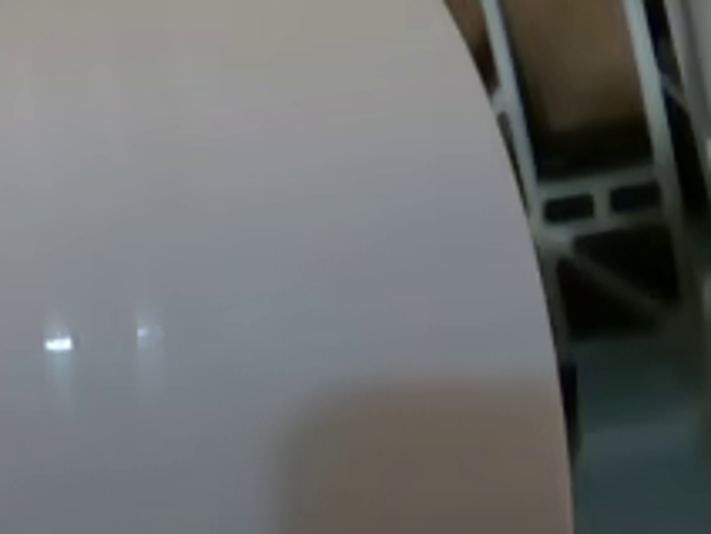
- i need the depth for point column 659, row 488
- 190 millimetres
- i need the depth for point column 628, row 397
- 222 millimetres
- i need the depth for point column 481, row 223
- 89 millimetres
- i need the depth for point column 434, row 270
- 88 millimetres
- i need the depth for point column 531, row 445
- 87 millimetres
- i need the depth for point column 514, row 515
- 86 millimetres
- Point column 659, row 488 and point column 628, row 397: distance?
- 35 millimetres
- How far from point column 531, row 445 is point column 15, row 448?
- 40 millimetres
